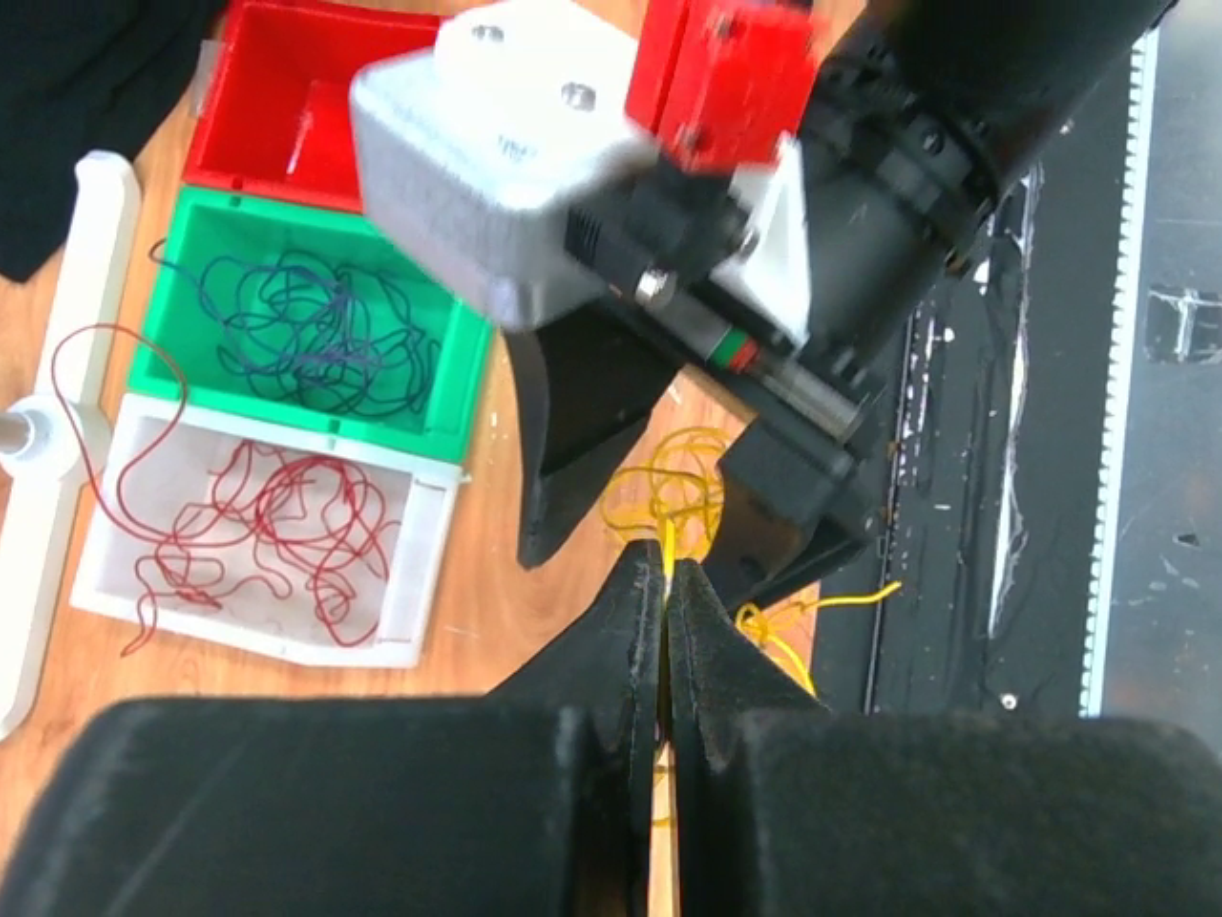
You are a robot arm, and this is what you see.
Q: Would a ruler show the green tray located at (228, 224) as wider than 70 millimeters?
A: yes
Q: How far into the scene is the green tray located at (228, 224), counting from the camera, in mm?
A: about 475 millimeters
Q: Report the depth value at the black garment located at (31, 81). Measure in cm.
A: about 51.2 centimeters
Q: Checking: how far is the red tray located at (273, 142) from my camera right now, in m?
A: about 0.517 meters
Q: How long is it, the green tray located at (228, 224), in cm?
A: about 18.3 centimeters
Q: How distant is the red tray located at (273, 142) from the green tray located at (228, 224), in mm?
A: about 77 millimeters
